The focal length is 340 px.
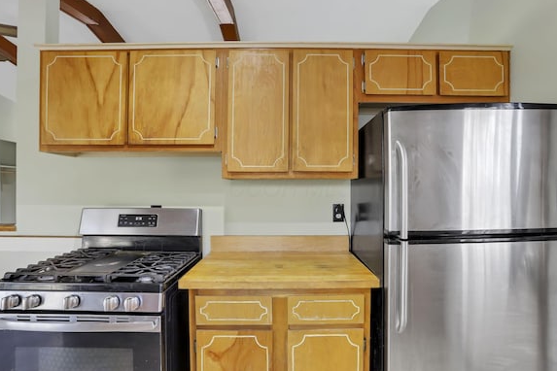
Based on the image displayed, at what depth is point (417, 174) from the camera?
54.9 inches

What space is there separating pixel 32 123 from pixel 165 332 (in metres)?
1.63

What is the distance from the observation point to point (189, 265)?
75.0 inches

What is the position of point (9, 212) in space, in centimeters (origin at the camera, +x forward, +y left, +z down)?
(269, 204, 20)

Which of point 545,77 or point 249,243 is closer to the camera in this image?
point 545,77

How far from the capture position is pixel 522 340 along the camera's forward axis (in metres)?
1.38

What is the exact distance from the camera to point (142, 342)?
4.87ft

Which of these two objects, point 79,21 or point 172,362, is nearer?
point 172,362

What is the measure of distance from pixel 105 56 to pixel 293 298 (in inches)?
62.5

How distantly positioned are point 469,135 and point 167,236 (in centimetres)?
173

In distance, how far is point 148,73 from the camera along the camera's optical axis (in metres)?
1.87

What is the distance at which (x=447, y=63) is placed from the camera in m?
1.82

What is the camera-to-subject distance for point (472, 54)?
1821 millimetres

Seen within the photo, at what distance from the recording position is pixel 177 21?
10.5ft

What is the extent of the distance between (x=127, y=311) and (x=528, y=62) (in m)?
2.24

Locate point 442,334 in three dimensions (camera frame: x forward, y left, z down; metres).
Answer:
(1.38, -0.67, 0.61)

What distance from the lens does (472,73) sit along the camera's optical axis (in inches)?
71.6

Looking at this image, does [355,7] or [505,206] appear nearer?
[505,206]

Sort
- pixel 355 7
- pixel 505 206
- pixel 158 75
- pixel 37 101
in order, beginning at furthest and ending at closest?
pixel 355 7
pixel 37 101
pixel 158 75
pixel 505 206

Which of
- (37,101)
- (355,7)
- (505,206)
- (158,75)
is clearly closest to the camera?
(505,206)

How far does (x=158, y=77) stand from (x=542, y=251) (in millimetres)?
1985

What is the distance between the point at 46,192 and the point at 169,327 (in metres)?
1.35

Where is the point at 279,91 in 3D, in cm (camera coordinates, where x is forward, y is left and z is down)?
(184, -1, -50)
